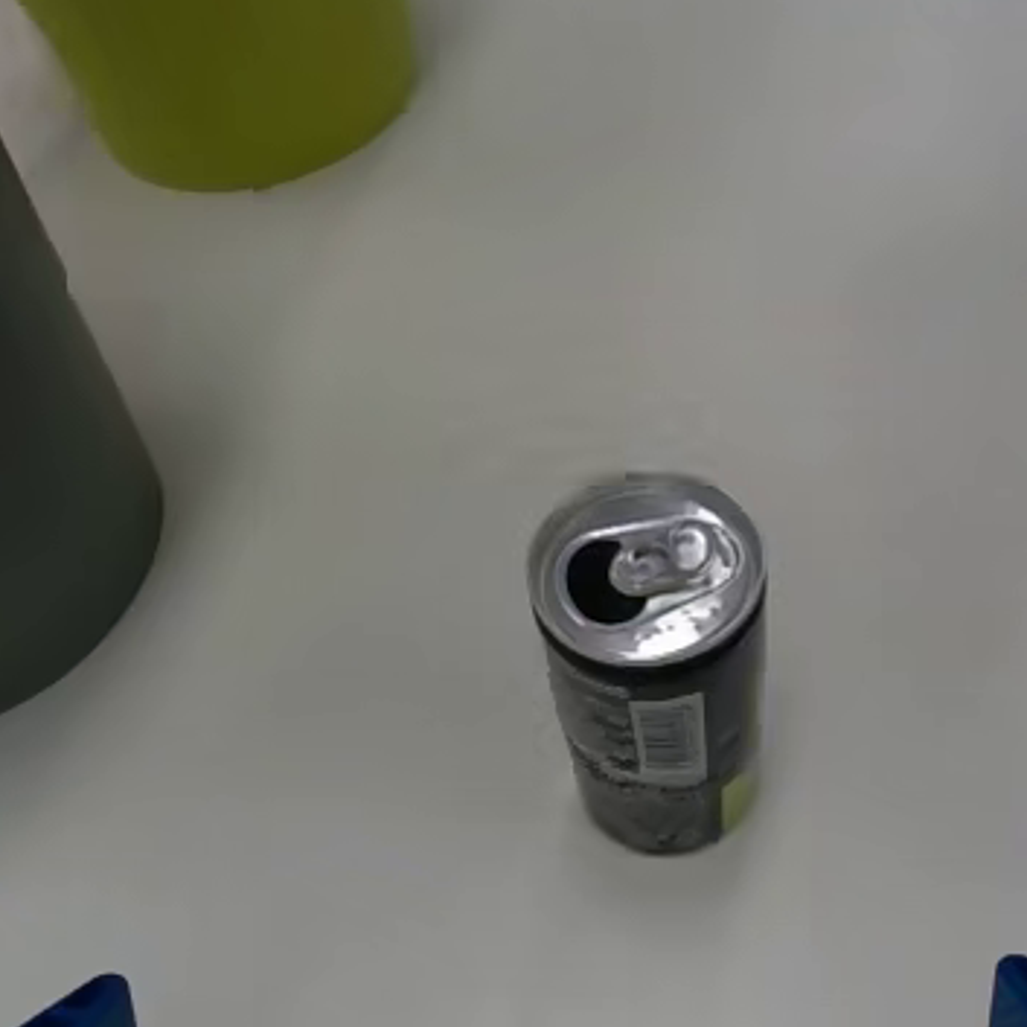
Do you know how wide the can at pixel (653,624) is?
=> Approx. 5.0 cm.
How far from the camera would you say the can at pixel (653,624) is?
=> Approx. 24.4 cm.
